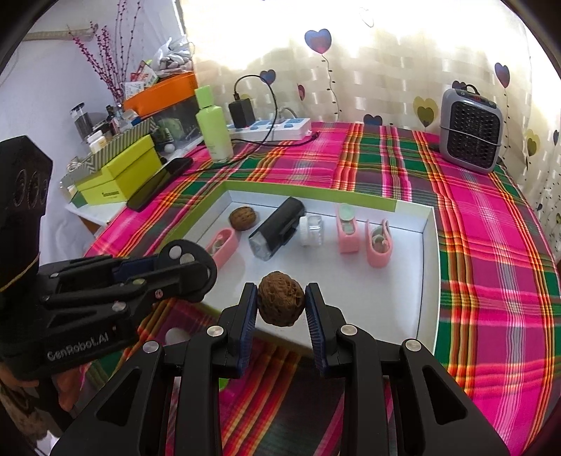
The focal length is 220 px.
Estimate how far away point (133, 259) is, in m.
0.129
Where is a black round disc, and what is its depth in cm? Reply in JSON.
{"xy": [187, 267], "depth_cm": 12.6}
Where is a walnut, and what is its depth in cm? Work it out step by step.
Location: (243, 217)
Edge pixels: (230, 224), (256, 212)
Apparent span = √((256 - 230)² + (224 - 212)²) = 29 px
Actual span ≈ 3.0 cm
Distance = focal length · actual span / apparent span = 220 · 3.0 / 29 = 22.8 cm
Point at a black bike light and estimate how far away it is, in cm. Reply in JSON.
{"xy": [280, 226], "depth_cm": 19.8}
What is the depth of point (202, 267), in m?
0.134
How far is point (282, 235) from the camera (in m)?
0.198
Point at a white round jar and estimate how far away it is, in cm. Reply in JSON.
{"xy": [310, 229], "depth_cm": 18.8}
